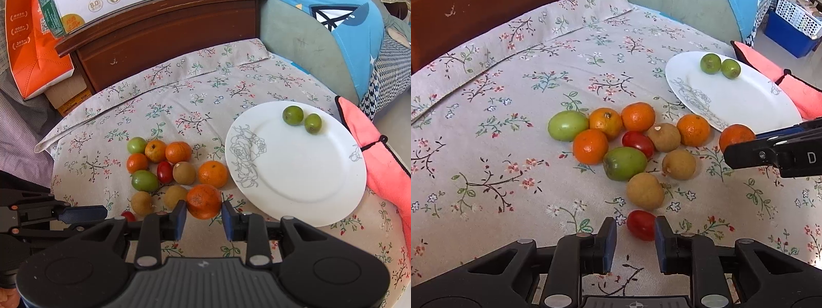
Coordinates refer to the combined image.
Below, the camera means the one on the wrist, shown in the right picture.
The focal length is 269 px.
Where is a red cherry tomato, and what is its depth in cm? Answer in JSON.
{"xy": [641, 225], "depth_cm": 18.6}
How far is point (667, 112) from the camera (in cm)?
29.0
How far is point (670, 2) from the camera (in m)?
0.492
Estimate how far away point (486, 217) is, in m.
0.177
